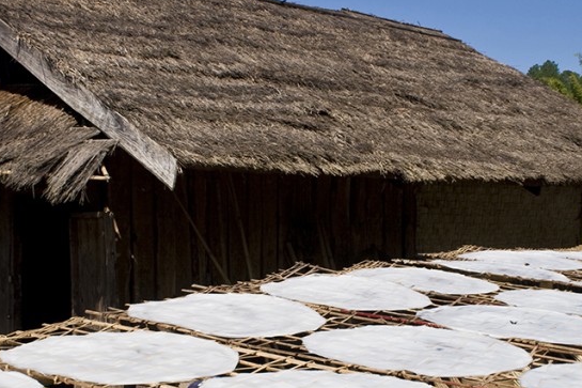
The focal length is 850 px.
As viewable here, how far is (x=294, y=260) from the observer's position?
21.8ft

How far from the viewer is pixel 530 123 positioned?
937 cm

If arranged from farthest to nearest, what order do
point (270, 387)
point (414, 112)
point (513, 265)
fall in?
point (414, 112) → point (513, 265) → point (270, 387)

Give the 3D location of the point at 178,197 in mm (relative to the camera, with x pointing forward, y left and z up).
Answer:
(5933, 788, -23)

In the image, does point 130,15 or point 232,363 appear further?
point 130,15

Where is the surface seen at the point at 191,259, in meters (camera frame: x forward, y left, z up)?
(6.03, 0.71, -0.47)

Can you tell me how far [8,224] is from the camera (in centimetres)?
599

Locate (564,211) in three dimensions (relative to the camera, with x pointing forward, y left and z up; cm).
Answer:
(965, -305, -20)

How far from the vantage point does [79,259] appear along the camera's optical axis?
546cm

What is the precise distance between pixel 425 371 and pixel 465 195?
18.7ft

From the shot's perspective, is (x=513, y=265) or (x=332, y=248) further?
(x=332, y=248)

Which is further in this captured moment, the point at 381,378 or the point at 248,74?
the point at 248,74

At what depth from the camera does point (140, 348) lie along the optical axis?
277 cm

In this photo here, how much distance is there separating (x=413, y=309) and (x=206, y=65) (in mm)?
3647

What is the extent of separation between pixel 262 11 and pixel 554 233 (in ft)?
13.1

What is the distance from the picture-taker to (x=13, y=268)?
19.6 feet

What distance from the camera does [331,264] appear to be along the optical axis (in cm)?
690

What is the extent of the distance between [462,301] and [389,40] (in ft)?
22.1

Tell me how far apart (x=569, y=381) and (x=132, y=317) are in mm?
1646

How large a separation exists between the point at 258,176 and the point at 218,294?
2695 mm

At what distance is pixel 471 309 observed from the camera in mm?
3612

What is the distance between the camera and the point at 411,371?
262 cm

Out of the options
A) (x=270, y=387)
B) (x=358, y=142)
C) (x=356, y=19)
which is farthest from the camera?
(x=356, y=19)
